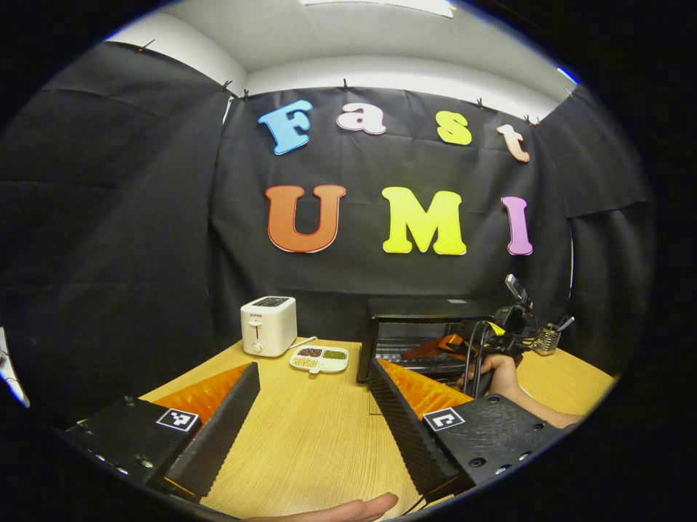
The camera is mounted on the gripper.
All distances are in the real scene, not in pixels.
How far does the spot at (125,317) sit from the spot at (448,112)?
About 1.646 m.
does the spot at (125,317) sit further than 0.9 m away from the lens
No.
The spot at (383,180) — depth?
About 0.865 m.
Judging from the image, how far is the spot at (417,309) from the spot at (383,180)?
About 0.608 m.
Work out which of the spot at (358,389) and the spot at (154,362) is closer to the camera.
The spot at (358,389).
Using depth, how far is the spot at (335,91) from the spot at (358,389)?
About 1.351 m.
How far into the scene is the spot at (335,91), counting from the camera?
About 0.866 m.
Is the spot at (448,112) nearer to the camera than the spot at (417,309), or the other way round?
The spot at (417,309).
